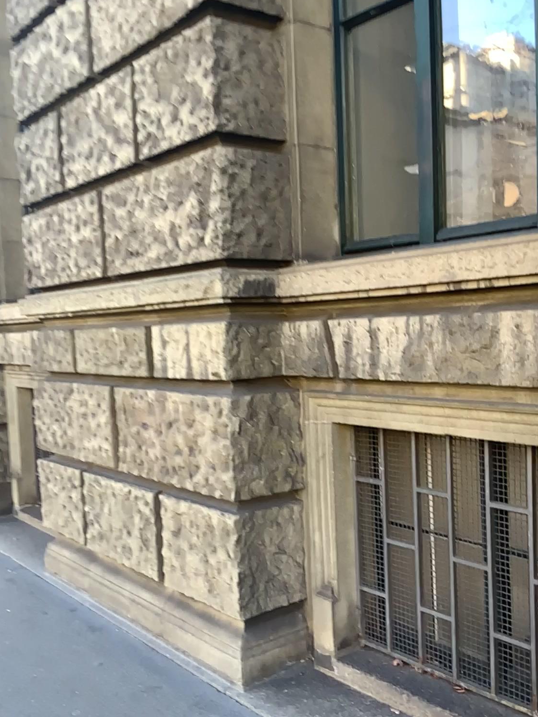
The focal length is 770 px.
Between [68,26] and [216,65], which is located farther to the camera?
[68,26]

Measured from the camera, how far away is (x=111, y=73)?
150 inches

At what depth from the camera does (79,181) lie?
4.19 metres

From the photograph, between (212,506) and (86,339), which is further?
(86,339)

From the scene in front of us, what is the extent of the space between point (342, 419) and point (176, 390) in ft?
2.80

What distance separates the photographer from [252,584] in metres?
3.29

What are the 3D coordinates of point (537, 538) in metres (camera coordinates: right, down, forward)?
(0.92, 0.62, 2.58)

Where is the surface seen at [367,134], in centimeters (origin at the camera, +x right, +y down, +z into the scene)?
(49, -111, 380)

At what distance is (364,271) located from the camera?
290 cm

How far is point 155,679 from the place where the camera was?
11.1ft

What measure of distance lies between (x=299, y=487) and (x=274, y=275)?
94 centimetres

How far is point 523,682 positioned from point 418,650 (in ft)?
1.65

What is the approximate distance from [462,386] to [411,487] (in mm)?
629

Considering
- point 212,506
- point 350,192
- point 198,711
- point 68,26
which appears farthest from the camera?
point 68,26

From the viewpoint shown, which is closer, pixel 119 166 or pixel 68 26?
pixel 119 166

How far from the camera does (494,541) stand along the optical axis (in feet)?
8.99

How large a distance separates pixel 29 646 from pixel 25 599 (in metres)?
0.68

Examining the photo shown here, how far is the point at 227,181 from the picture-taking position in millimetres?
3229

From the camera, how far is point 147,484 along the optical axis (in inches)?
148

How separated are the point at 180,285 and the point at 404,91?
147 centimetres

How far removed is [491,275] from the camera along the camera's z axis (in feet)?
7.56

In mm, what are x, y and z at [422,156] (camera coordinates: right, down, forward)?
(608, -803, 3034)

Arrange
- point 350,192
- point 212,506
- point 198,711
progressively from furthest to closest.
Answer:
point 350,192 → point 212,506 → point 198,711
